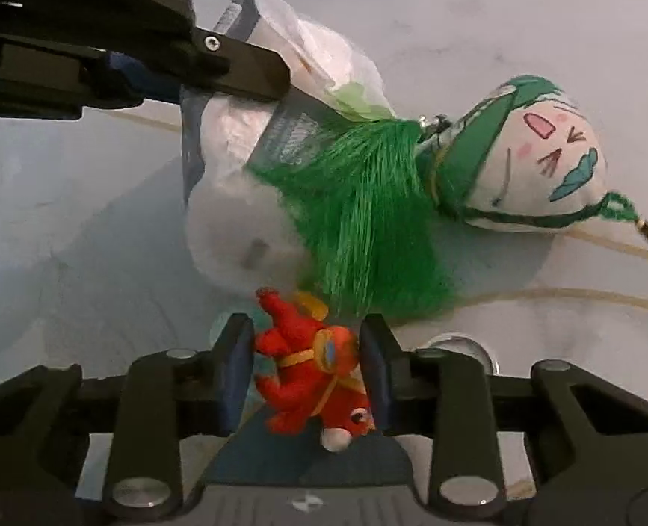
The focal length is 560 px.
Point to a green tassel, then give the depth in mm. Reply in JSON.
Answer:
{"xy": [371, 212], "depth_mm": 165}

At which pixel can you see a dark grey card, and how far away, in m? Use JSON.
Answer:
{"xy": [293, 130], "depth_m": 0.168}

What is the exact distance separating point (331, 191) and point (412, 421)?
0.085m

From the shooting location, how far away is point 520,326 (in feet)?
0.604

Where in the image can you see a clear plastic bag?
(237, 205)

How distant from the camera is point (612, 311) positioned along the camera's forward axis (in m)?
0.178

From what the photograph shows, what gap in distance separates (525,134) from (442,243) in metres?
0.054

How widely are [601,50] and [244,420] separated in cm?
23.7

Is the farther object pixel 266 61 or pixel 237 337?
pixel 266 61

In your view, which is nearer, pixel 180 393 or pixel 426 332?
pixel 180 393

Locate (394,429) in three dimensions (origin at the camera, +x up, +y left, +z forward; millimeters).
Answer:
(-30, -13, 97)

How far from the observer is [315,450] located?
178 millimetres

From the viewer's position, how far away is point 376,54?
274 mm

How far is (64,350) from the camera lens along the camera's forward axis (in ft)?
0.720

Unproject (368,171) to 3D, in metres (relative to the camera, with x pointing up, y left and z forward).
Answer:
(0.027, -0.013, 0.163)

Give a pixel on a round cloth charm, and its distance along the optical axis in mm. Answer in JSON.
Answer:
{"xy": [528, 164], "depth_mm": 170}

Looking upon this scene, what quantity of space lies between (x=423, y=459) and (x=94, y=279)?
0.159 meters

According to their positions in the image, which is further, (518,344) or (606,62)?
(606,62)

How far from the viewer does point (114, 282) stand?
233 mm

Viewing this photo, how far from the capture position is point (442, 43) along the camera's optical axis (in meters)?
0.268

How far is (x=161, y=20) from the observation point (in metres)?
0.121

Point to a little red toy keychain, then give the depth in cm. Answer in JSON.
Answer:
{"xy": [308, 373], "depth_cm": 13.4}
